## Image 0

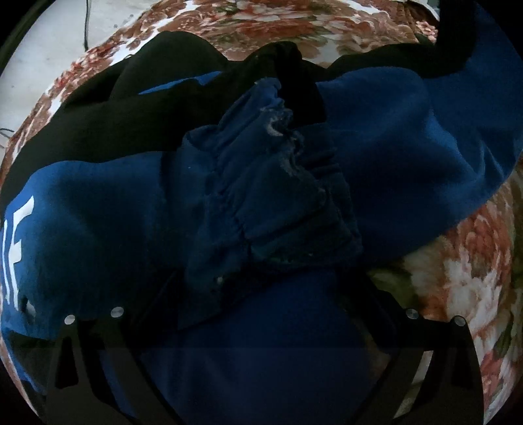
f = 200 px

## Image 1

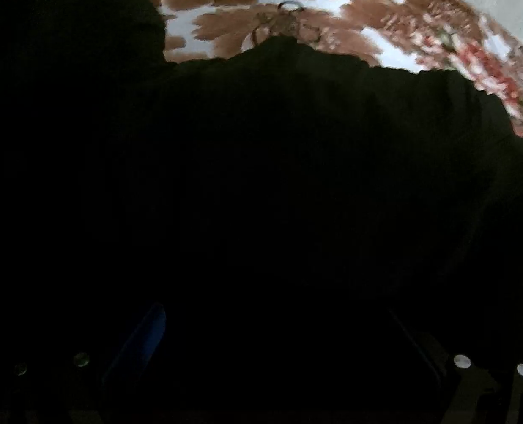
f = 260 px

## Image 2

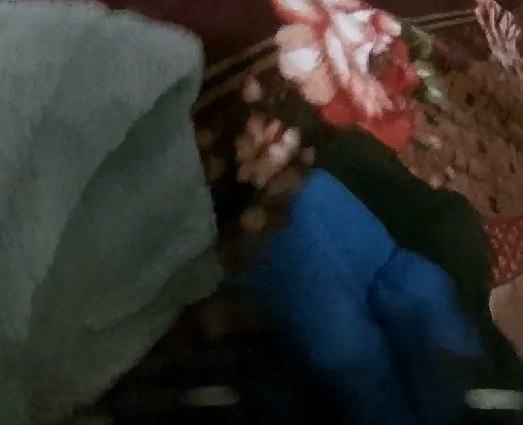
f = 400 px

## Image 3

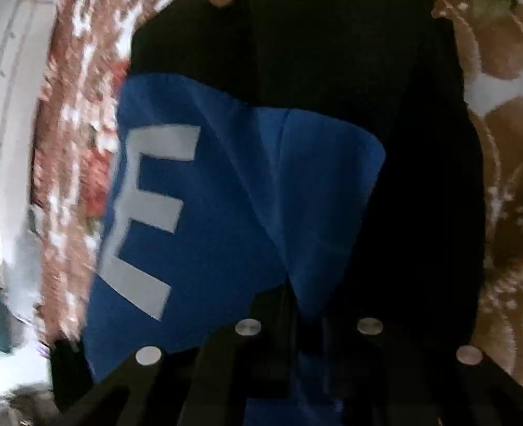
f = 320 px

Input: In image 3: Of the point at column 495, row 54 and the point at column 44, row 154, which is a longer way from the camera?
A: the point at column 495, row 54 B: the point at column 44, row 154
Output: B
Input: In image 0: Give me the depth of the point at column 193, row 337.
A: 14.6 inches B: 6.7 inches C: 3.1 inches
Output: C
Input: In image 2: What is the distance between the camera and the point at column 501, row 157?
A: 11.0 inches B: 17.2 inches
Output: A
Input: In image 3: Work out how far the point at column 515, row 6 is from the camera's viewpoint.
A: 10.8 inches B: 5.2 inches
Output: B
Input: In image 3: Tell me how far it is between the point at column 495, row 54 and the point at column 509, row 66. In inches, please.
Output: 0.5 inches
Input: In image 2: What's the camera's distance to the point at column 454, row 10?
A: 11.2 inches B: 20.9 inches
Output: A
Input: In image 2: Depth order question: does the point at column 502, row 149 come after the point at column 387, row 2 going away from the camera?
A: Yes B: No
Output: A
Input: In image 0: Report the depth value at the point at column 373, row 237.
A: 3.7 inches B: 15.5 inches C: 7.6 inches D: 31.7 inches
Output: A
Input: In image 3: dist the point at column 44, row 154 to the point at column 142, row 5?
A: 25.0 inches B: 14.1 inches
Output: A
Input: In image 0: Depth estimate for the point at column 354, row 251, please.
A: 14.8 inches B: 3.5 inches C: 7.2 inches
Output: B
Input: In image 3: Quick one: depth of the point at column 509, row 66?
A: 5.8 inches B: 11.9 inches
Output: A
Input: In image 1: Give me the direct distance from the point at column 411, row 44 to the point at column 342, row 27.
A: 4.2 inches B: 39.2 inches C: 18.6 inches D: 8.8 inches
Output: A
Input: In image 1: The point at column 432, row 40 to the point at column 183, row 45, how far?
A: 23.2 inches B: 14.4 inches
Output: B
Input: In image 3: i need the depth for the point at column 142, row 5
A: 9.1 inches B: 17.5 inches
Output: B
